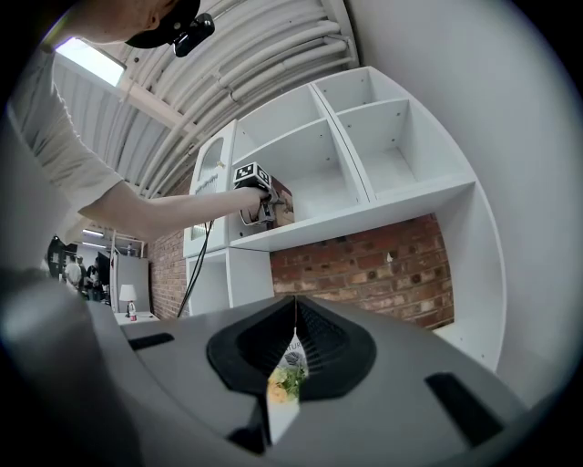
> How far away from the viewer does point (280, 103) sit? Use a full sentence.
The distance from the camera to point (280, 103) is 51.8 cm.
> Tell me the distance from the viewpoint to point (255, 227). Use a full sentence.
The range from the camera to point (255, 227) is 54.0 cm.
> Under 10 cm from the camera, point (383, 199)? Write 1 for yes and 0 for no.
0
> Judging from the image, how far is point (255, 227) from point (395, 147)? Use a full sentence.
The distance from point (255, 227) to point (395, 147) is 69.9 cm.
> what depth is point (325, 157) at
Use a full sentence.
Point (325, 157) is at a depth of 51.9 cm.
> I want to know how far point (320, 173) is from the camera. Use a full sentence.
Point (320, 173) lies at roughly 59.1 cm from the camera.
